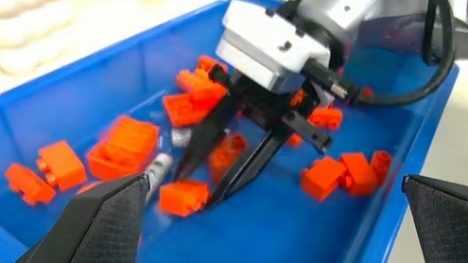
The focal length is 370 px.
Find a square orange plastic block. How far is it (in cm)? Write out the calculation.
Pixel: (63, 169)
Opposite edges: (45, 176), (77, 156)
Span in the image = √((77 - 45)² + (176 - 156)²) = 38 px
Actual span ≈ 2.3 cm
Depth = focal length · actual span / span in the image = 370 · 2.3 / 38 = 22.4 cm
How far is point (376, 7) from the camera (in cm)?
23.4
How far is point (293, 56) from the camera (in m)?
0.191
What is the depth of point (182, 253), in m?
0.225
